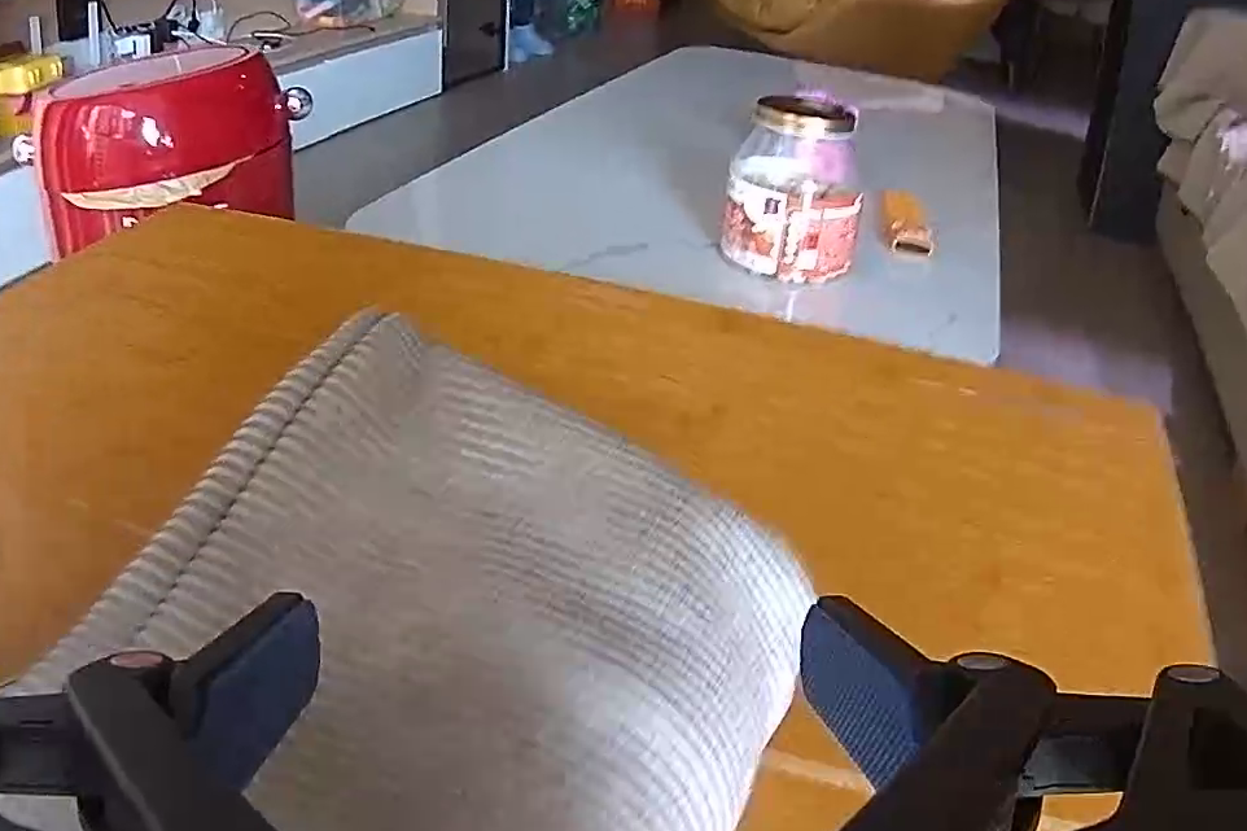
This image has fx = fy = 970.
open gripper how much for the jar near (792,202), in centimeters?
11.4
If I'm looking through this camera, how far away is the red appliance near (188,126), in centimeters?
79.2
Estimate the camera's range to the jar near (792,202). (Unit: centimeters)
77.0
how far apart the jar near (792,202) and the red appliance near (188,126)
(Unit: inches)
20.6
